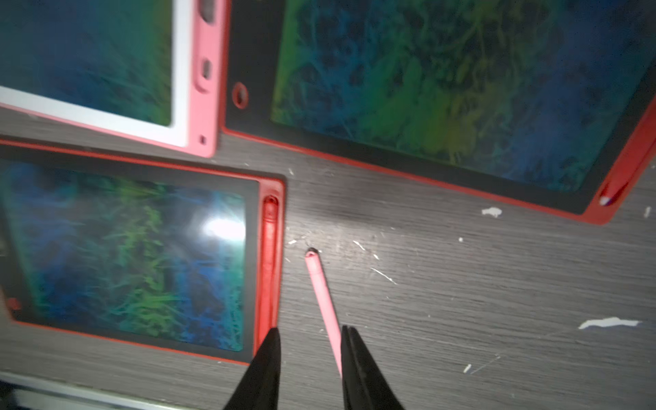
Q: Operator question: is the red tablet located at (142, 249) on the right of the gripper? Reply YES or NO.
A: NO
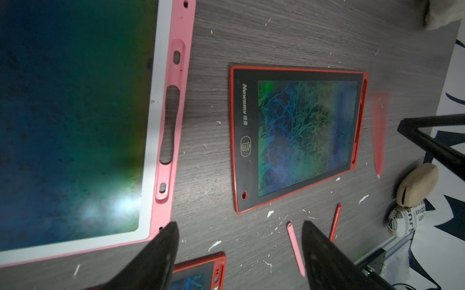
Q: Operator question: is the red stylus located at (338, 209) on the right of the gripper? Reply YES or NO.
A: YES
